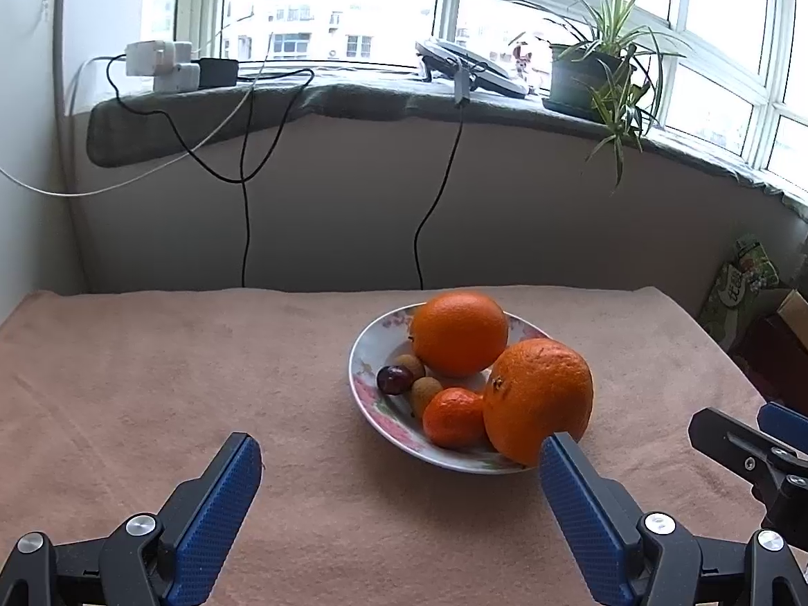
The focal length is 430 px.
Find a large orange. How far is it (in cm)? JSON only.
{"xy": [537, 393], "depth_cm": 21.1}
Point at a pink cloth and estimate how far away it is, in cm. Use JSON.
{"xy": [394, 602], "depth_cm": 18.9}
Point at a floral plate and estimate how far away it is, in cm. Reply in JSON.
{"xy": [383, 340], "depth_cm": 33.7}
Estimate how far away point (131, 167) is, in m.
0.437
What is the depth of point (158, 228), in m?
0.488
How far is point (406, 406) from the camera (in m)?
0.308
